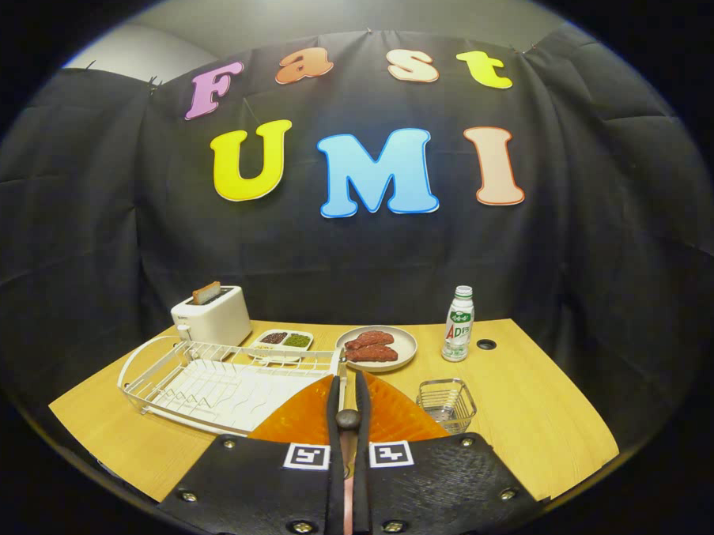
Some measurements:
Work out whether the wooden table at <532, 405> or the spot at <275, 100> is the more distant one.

the spot at <275, 100>

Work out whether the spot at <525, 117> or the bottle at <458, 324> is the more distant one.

the spot at <525, 117>

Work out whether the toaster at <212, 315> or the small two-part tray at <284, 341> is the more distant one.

the small two-part tray

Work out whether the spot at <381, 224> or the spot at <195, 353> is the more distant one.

the spot at <381, 224>

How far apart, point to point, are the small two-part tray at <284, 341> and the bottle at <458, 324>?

roughly 0.437 meters

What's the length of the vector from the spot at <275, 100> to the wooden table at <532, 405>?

1.187 meters

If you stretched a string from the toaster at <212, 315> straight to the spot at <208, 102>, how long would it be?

I'd say 0.933 meters.

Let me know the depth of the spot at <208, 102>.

Approximately 0.688 meters.

